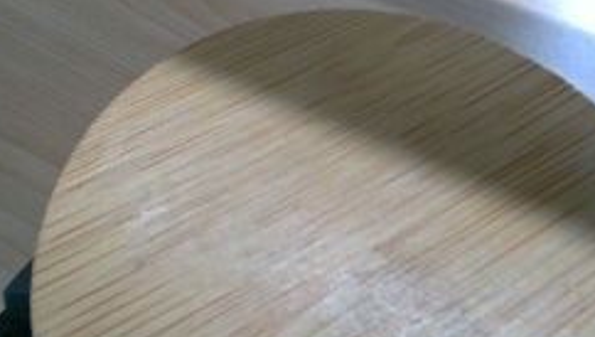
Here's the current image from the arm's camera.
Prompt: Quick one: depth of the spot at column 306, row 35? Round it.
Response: The depth is 9 cm.

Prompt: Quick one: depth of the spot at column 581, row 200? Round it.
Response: The depth is 7 cm.

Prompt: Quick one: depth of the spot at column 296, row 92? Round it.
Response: The depth is 8 cm.

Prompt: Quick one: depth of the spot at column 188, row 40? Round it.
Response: The depth is 22 cm.

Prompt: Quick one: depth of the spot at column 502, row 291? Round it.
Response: The depth is 7 cm.

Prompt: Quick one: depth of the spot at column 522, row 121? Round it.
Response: The depth is 8 cm.

